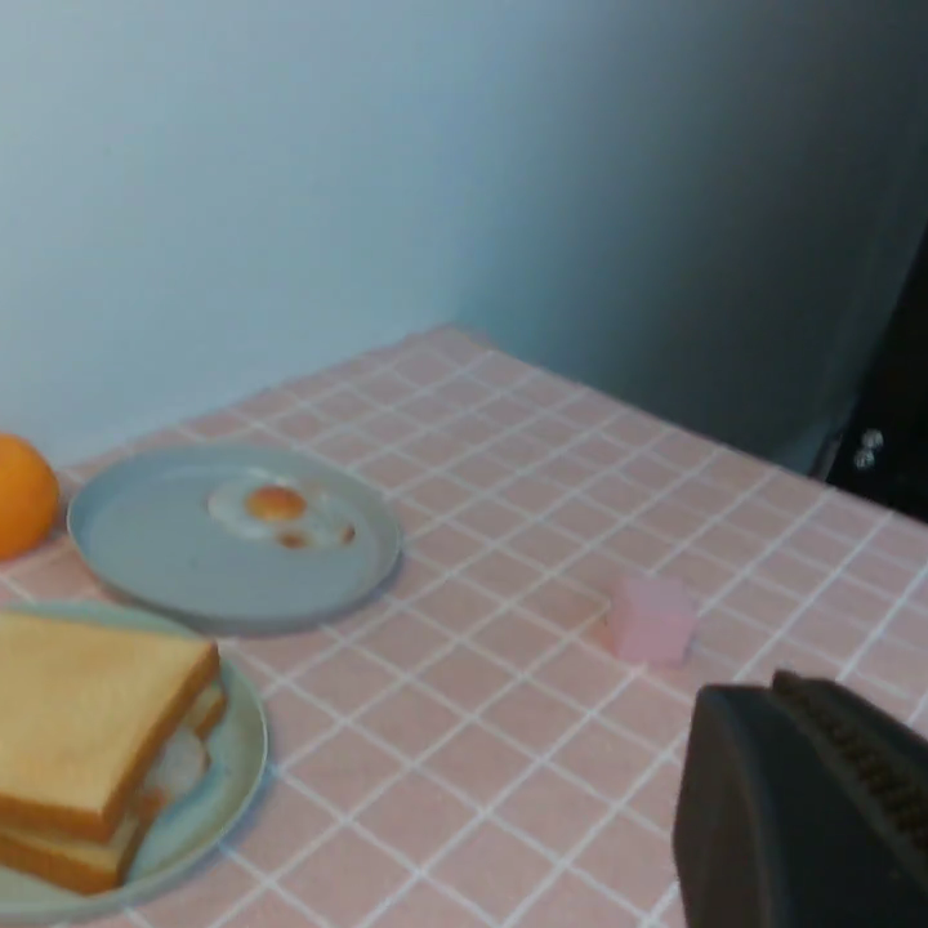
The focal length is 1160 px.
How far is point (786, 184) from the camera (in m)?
1.430
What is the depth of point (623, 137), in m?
1.090
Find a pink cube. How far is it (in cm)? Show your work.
Position in the image: (655, 616)
Opposite edges: (609, 616), (695, 625)
Size in pixels = sqrt((695 - 609)^2 + (625 - 616)^2) = 86 px
Physical size ≈ 4.3 cm
Distance = focal length * physical size / size in pixels = 1160 * 4.3 / 86 = 58.0 cm
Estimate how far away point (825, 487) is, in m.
0.822
